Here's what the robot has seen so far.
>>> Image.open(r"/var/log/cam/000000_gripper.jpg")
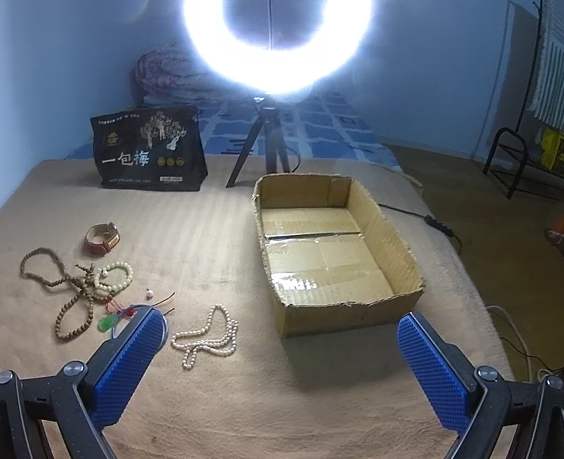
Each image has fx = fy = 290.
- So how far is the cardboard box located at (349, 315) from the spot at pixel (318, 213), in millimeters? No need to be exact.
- 242 millimeters.
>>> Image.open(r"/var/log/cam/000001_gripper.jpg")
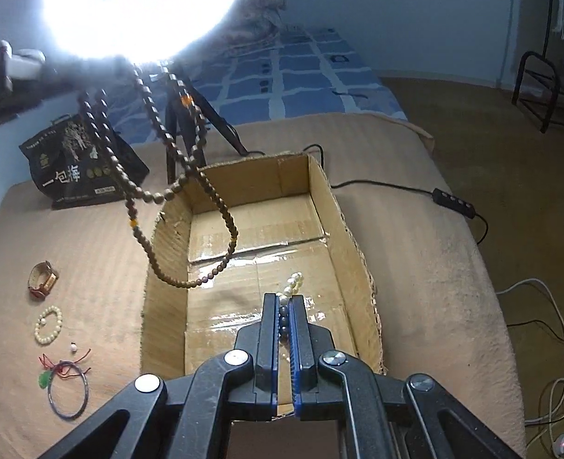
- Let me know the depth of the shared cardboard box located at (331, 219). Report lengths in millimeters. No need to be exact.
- 286 millimeters.
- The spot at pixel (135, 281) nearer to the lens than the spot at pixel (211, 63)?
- Yes.
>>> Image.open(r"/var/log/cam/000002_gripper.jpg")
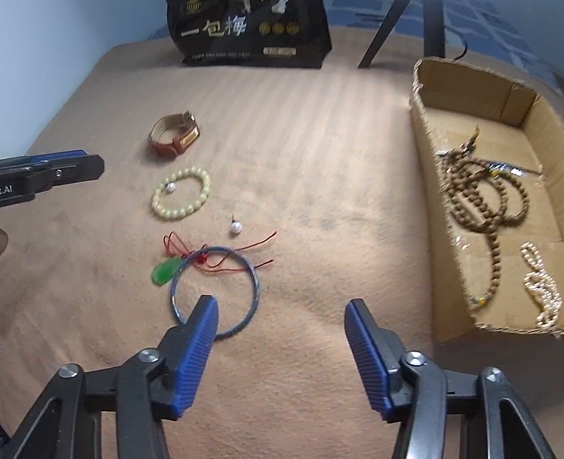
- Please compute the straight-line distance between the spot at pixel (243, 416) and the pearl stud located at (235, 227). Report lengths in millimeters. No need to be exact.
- 145 millimeters.
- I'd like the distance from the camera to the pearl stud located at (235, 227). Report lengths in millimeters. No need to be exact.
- 228 millimeters.
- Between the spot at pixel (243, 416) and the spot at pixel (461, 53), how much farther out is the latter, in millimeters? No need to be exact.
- 184 millimeters.
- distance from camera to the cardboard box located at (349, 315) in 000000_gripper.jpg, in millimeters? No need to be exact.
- 278 millimeters.
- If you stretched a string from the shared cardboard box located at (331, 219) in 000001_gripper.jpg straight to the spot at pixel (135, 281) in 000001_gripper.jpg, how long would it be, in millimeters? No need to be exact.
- 240 millimeters.
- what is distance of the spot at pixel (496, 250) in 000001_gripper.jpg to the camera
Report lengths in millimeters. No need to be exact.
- 637 millimeters.
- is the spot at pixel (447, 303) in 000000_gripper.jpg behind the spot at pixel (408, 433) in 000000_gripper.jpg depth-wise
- Yes.
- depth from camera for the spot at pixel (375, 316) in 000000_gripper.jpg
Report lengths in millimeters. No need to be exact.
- 294 millimeters.
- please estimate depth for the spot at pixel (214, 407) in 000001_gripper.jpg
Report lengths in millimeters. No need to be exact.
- 57 millimeters.
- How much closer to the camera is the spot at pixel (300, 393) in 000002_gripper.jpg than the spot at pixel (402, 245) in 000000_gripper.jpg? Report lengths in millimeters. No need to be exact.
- 183 millimeters.
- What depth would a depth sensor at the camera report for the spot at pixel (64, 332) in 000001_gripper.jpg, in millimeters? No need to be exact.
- 269 millimeters.
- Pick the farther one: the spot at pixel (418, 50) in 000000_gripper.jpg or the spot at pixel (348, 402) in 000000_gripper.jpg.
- The spot at pixel (418, 50) in 000000_gripper.jpg.
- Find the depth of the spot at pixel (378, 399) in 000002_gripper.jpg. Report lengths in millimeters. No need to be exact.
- 69 millimeters.
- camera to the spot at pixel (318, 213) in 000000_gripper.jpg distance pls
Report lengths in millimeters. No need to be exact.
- 490 millimeters.
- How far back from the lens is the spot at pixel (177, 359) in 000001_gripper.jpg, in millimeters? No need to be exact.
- 226 millimeters.
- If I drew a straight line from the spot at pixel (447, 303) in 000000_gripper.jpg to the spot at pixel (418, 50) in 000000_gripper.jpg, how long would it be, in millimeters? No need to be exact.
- 1743 millimeters.
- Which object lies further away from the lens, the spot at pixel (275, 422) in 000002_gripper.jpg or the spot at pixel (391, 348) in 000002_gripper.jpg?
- The spot at pixel (275, 422) in 000002_gripper.jpg.
